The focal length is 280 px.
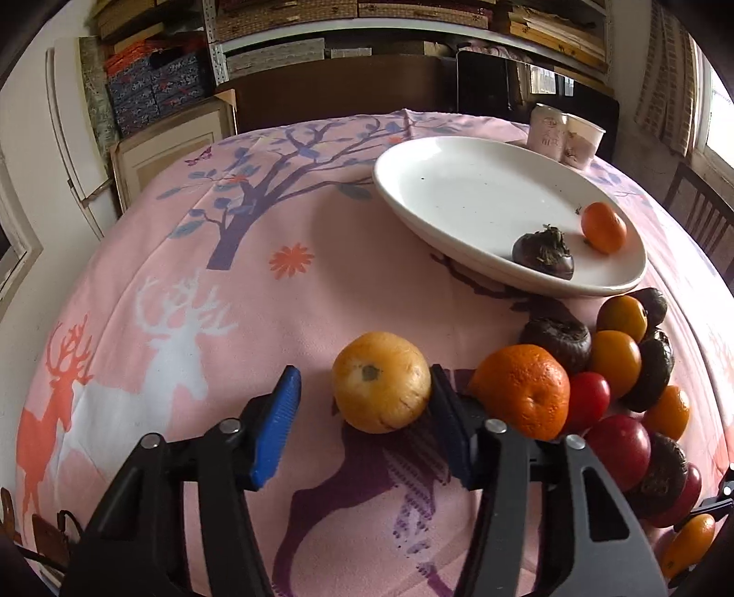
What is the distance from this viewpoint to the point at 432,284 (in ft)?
0.564

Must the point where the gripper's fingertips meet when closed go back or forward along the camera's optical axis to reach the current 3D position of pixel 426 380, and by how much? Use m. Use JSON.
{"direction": "back", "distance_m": 0.028}

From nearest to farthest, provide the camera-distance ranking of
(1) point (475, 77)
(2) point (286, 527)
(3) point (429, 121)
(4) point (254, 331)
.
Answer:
(2) point (286, 527) < (4) point (254, 331) < (3) point (429, 121) < (1) point (475, 77)

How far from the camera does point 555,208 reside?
227 millimetres

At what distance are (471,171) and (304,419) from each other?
286mm

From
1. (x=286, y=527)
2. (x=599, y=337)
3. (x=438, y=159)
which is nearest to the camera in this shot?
(x=286, y=527)

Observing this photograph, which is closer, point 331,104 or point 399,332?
point 399,332

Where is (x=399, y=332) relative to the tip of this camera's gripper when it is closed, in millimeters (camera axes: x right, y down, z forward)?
(20, -19, 21)

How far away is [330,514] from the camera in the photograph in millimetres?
93

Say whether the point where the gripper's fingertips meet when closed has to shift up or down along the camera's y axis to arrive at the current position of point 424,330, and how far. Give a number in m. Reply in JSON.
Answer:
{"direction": "up", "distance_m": 0.020}

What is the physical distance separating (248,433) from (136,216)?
14.36 inches

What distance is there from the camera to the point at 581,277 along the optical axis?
0.526 ft

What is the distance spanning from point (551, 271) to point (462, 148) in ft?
0.707

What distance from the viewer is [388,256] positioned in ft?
0.624

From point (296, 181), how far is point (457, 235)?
183mm

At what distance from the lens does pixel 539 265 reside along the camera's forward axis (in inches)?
5.40

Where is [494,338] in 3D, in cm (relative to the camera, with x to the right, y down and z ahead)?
(7.3, 2.0, 14.5)

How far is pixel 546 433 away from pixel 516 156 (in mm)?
317

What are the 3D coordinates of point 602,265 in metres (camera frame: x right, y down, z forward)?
(0.196, -0.030, 0.168)

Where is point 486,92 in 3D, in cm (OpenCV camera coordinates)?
(47.6, -81.2, 79.0)

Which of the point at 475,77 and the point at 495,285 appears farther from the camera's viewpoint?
the point at 475,77

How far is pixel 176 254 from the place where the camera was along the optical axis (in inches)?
8.30

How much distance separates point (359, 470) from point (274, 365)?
69mm

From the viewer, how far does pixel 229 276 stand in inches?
7.40

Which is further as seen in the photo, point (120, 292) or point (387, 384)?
point (120, 292)

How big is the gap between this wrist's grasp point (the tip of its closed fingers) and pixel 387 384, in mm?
34

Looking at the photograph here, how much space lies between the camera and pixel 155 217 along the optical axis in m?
0.262
